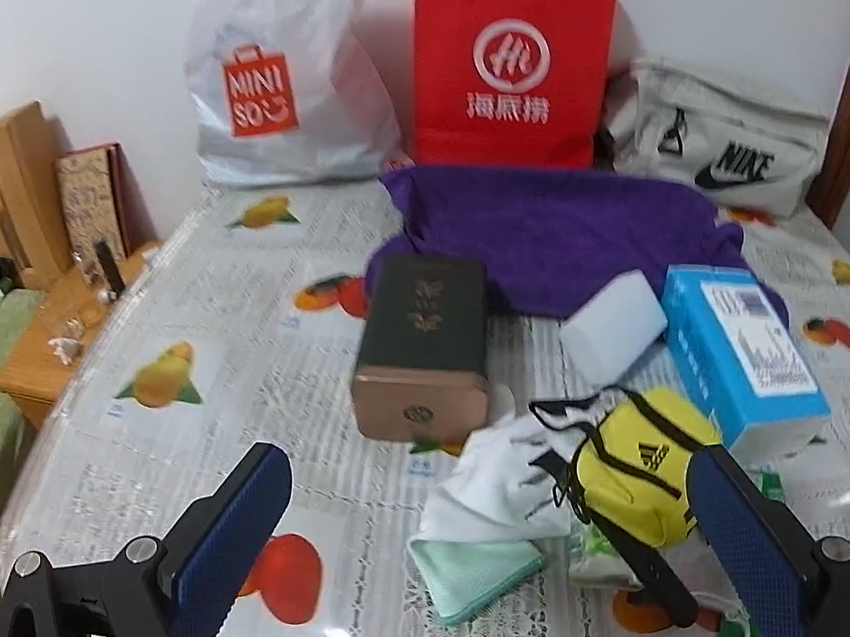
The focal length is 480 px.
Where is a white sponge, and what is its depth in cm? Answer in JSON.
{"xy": [619, 321], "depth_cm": 33.6}
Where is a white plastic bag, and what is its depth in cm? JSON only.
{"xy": [289, 96], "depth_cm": 42.6}
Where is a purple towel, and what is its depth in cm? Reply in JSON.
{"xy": [550, 234], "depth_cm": 48.3}
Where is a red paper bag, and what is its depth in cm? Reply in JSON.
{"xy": [512, 39], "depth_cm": 47.2}
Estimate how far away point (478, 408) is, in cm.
27.6
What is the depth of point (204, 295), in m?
0.379
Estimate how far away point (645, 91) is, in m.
0.529
